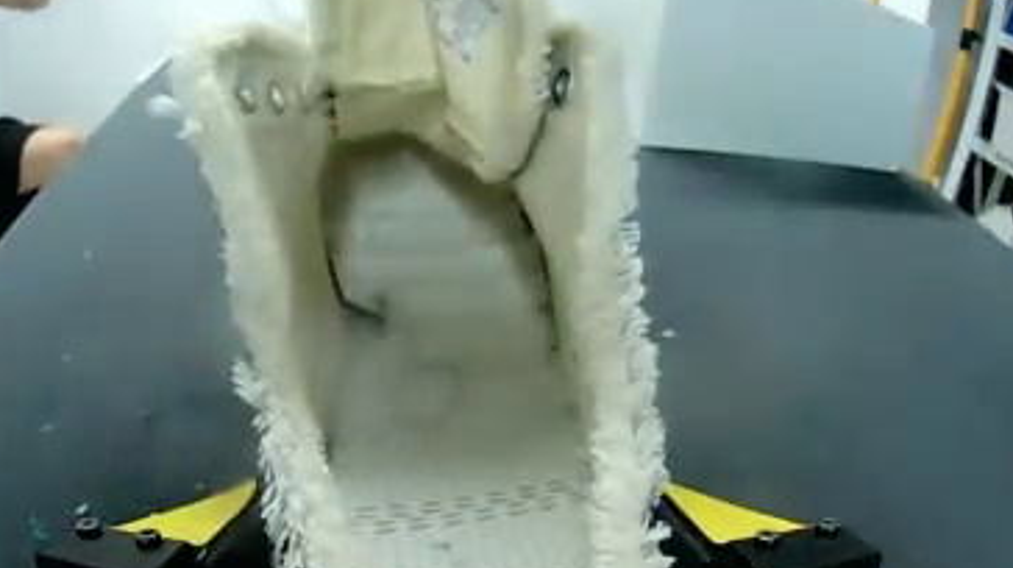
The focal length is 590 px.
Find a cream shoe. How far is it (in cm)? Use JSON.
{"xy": [449, 460], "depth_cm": 13.3}
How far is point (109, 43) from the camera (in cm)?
130.3
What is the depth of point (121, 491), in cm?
12.6
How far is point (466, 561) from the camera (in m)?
0.110
